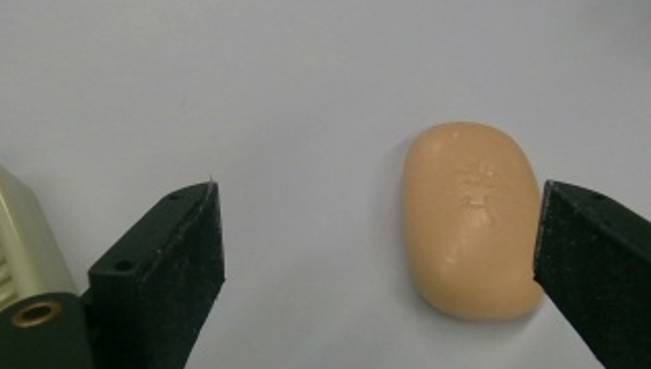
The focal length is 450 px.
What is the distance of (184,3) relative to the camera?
0.300 metres

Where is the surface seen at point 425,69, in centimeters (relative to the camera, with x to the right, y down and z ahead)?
(5.7, -6.6, 25.6)

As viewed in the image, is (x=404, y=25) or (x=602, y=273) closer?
(x=602, y=273)

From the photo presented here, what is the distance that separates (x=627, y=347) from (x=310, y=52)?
23.0cm

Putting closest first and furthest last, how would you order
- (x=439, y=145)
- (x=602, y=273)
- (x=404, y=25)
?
1. (x=602, y=273)
2. (x=439, y=145)
3. (x=404, y=25)

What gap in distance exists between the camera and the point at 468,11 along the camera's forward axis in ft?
0.934

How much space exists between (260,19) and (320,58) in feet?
0.179

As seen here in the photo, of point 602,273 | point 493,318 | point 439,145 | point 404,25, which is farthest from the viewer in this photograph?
point 404,25

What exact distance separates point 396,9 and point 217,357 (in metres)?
0.231

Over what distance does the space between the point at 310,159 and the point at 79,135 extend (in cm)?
12.4

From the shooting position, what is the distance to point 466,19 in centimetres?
28.0

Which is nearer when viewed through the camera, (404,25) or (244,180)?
(244,180)

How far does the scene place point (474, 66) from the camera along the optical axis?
10.06 inches

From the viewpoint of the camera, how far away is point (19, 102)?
0.253 metres

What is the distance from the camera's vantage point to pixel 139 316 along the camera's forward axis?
67 mm

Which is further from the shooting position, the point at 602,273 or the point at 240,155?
the point at 240,155

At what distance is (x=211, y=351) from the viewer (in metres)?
0.172

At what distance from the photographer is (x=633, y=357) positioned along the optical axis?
0.231 feet

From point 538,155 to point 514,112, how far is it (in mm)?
29

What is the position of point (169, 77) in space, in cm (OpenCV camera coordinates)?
(-9.0, -6.2, 26.0)

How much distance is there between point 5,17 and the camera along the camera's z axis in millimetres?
299

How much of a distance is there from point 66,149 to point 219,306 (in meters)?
0.124

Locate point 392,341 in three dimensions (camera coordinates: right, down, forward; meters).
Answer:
(0.026, 0.060, 0.172)
